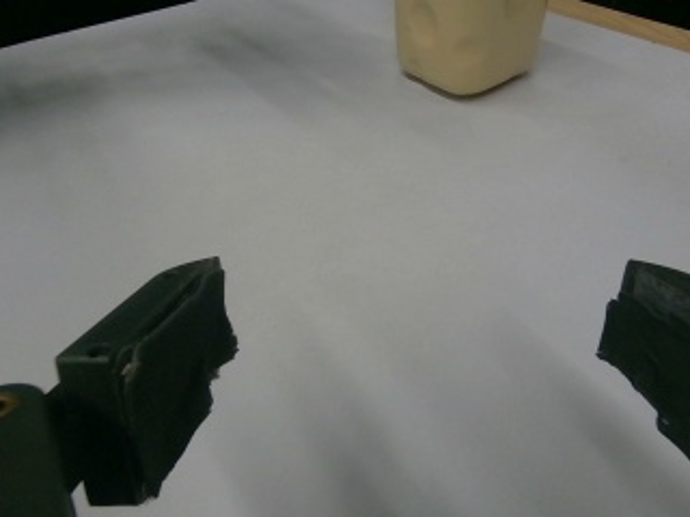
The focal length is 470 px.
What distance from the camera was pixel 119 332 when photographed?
68 mm

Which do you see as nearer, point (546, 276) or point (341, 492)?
point (341, 492)

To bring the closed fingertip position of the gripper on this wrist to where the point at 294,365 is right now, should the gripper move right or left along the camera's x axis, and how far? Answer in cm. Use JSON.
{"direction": "left", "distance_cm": 3.5}

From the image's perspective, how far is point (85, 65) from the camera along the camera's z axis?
43.0 cm

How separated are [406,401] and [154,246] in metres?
0.155

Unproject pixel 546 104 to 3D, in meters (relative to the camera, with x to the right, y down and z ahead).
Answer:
(0.137, -0.105, 0.310)

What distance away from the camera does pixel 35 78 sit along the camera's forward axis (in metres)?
0.420

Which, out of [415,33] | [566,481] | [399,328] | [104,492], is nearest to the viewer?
[104,492]

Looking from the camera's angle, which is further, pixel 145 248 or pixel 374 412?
pixel 145 248

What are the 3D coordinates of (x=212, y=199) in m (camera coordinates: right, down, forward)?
(-0.075, -0.034, 0.272)

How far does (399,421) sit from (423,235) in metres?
0.098

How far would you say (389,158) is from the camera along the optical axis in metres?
0.283

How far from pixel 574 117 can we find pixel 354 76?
16.5cm

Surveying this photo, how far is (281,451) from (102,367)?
0.116 metres

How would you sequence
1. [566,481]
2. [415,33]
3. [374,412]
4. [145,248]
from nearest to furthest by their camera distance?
[566,481]
[374,412]
[145,248]
[415,33]

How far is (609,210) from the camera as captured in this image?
0.233 metres

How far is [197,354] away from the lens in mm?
81

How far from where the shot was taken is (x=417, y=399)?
0.568 feet

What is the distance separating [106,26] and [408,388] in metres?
0.513

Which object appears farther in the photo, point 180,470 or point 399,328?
point 399,328

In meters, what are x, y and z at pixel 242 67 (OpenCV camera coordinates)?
(-0.085, -0.159, 0.395)

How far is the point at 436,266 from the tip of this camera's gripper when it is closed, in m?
0.110

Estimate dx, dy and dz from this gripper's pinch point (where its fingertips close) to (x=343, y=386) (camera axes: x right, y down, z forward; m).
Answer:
(-0.015, 0.043, 0.068)

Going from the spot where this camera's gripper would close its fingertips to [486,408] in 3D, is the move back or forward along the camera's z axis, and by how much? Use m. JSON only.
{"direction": "forward", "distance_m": 0.056}

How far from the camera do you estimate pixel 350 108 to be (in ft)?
1.081

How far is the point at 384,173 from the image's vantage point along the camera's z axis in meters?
0.273

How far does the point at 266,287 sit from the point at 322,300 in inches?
1.11
